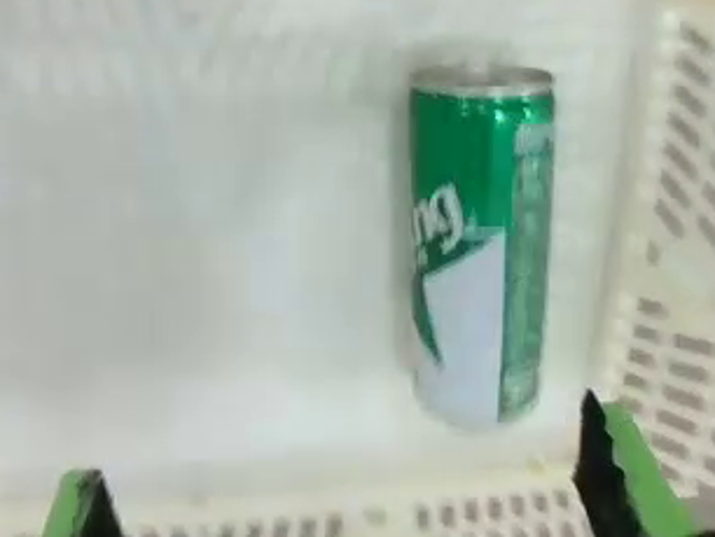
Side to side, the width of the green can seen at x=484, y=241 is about 2 in.
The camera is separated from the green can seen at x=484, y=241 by 11 in.
